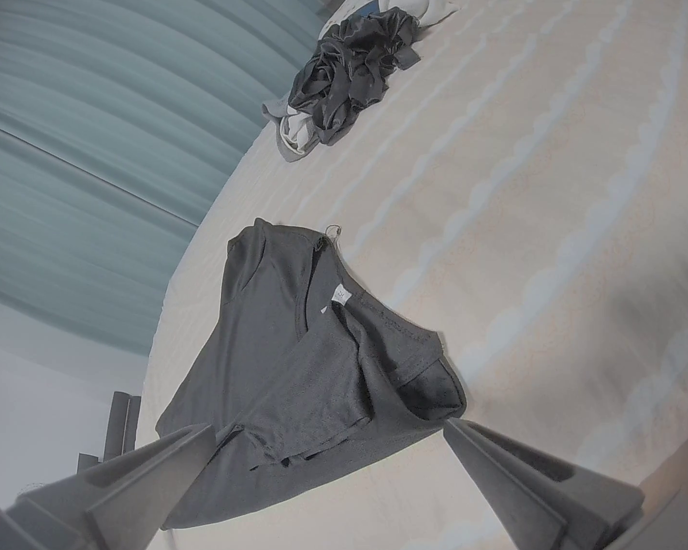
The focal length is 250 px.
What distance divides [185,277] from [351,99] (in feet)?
3.079

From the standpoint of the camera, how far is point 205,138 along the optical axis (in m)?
1.279

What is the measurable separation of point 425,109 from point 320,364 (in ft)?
0.961

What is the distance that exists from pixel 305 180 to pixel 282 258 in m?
0.159

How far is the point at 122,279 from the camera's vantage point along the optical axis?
60.84 inches

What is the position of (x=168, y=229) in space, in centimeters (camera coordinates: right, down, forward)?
(-121.1, -34.6, 149.8)

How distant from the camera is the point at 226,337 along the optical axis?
0.356m

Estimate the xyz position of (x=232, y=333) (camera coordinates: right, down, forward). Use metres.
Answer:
(-0.165, 0.085, 0.344)

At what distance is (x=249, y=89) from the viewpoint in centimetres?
121.4

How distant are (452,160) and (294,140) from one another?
1.124ft

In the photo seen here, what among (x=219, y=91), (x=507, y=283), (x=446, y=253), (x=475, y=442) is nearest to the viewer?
(x=475, y=442)

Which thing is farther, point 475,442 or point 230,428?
point 230,428

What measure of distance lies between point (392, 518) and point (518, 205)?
214 millimetres

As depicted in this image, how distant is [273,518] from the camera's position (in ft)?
0.518

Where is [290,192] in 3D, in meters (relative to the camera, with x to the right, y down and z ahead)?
(-0.092, -0.146, 0.426)

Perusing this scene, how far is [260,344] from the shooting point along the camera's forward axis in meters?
0.282

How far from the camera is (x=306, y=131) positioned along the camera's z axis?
0.416 m

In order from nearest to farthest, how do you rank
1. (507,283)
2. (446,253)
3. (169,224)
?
1. (507,283)
2. (446,253)
3. (169,224)

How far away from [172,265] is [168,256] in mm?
88

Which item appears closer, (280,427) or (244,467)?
(280,427)

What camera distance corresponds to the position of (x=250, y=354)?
290 millimetres

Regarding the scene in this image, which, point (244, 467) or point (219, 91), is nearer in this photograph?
point (244, 467)

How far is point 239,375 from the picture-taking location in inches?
11.28
